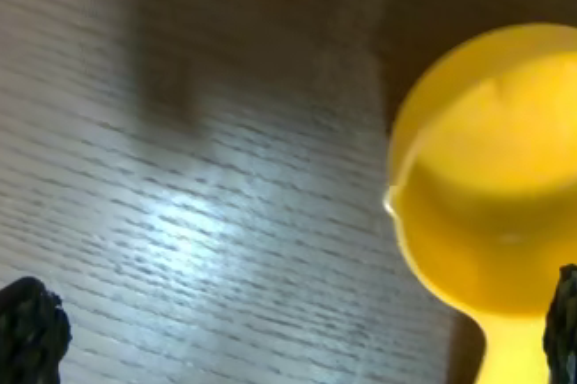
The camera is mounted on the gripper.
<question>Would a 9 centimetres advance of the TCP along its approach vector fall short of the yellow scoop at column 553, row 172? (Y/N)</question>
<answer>N</answer>
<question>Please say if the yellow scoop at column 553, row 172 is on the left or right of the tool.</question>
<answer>Right</answer>
